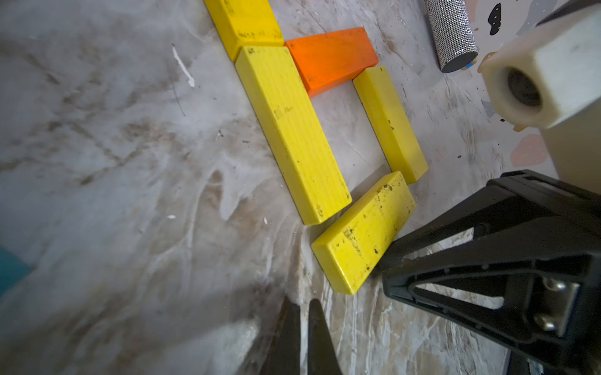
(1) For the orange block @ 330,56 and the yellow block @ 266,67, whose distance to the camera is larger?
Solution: orange block
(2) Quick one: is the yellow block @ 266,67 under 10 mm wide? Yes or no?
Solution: no
